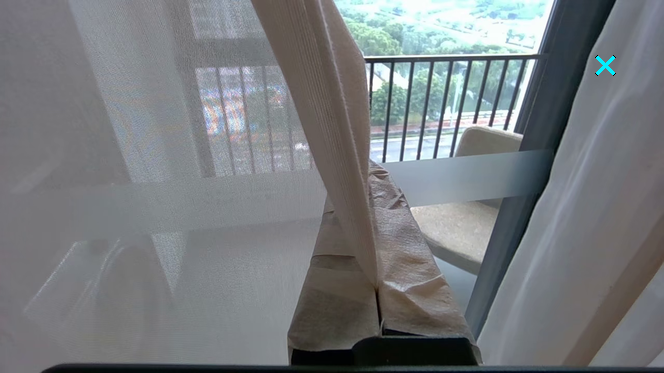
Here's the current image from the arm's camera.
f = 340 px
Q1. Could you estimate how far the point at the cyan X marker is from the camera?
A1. roughly 17.2 inches

